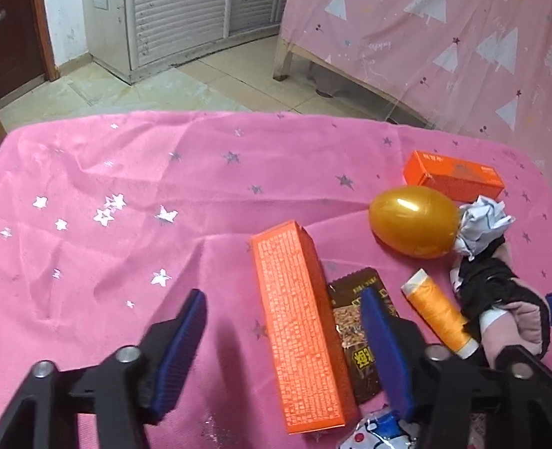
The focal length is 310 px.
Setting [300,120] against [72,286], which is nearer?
[72,286]

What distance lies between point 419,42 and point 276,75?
2.878 ft

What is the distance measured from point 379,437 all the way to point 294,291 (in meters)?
0.070

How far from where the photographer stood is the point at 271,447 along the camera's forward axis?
4.21 inches

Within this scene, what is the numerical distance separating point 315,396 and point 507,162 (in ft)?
1.072

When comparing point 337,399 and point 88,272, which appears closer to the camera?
point 337,399

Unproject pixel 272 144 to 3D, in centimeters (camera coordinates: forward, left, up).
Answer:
(21.4, 0.3, 5.7)

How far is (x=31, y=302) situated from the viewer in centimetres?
12.2

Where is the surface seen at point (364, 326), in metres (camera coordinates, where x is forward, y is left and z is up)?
(0.112, -0.034, -0.040)

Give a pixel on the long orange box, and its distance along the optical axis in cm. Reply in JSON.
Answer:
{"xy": [300, 327], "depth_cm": 11.8}

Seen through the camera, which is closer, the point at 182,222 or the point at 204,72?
the point at 182,222

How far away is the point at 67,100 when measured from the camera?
1.364 m

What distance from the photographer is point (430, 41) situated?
108.0 centimetres

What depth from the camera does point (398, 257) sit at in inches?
6.87

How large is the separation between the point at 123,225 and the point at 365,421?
0.155 meters

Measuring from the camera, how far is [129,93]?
1447 millimetres

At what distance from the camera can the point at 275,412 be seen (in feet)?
0.384

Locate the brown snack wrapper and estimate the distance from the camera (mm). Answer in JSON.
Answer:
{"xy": [355, 347], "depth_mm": 128}

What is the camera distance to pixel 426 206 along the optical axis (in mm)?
155

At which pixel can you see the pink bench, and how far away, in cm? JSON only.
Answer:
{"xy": [90, 196], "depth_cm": 16.6}
